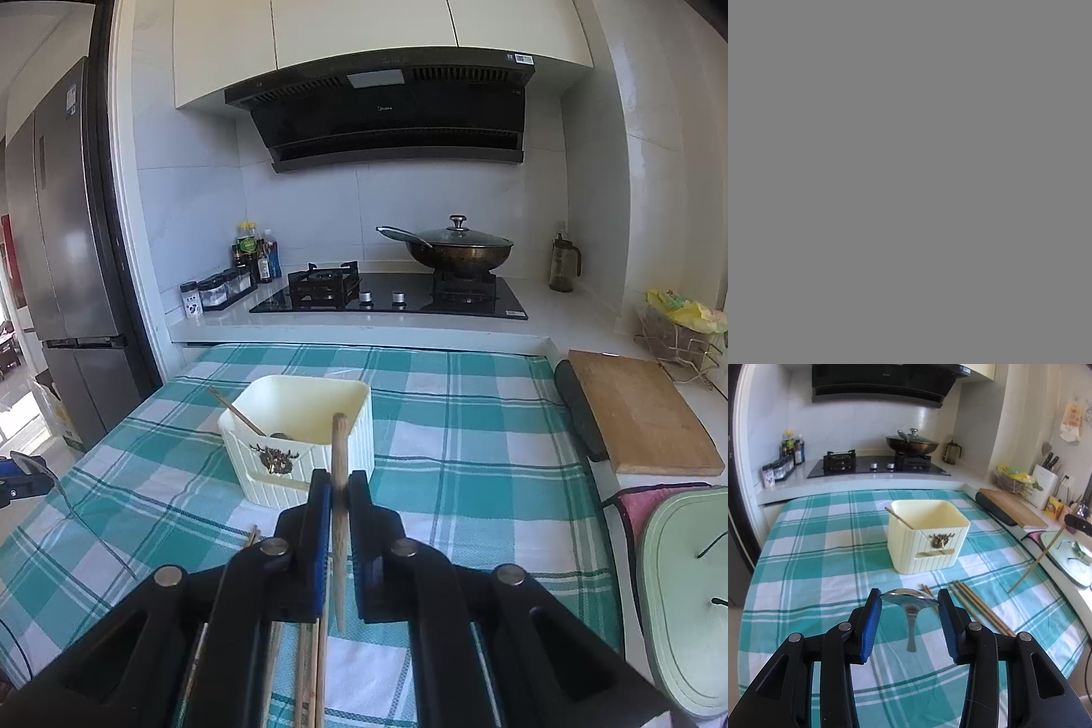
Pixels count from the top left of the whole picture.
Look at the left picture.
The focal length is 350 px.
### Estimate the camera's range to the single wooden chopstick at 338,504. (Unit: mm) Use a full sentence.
The estimated depth of the single wooden chopstick at 338,504 from the camera is 114mm.

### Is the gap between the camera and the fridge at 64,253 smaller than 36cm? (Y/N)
N

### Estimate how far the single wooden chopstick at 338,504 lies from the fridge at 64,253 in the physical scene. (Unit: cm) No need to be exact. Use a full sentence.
In the real scene, the fridge at 64,253 and the single wooden chopstick at 338,504 are separated by 135cm, point to point.

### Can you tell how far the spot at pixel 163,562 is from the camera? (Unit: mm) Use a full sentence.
In camera coordinates, the spot at pixel 163,562 has a depth of 315mm.

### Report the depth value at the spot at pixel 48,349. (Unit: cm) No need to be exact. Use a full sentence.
The spot at pixel 48,349 is at a depth of 112cm.

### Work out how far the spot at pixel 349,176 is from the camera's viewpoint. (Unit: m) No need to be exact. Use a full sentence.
From the lens, the spot at pixel 349,176 is about 1.16m away.

